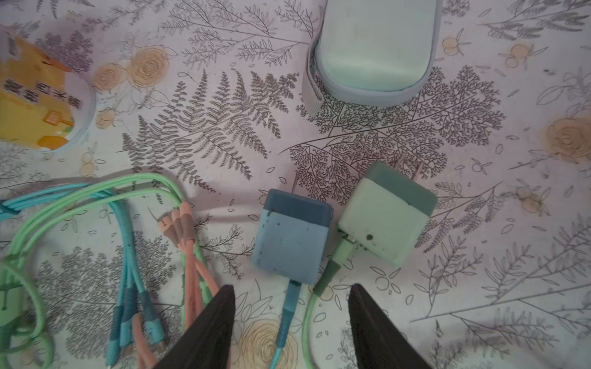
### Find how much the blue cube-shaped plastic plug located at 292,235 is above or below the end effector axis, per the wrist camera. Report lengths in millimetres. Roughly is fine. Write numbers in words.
Up seven millimetres

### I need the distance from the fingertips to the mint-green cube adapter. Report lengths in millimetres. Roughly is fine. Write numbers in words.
Seventy-one millimetres

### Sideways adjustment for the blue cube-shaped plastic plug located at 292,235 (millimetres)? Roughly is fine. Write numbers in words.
Right two millimetres

